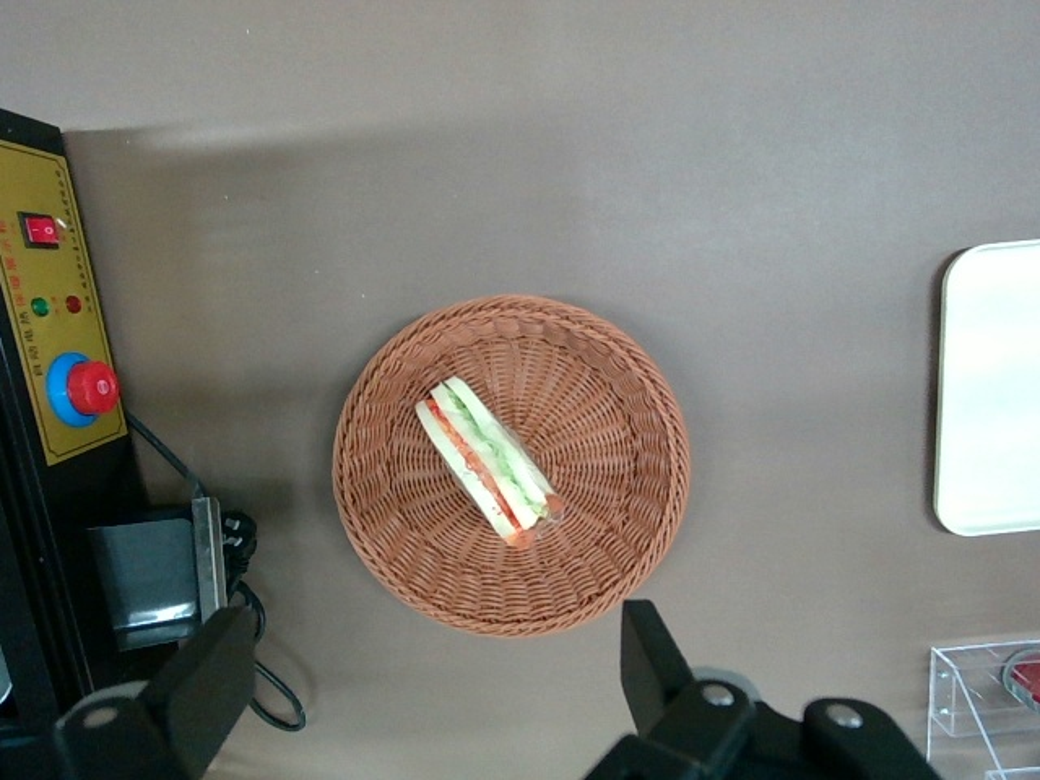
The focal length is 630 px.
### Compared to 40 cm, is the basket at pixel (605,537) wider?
nope

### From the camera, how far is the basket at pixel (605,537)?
57.1 cm, roughly.

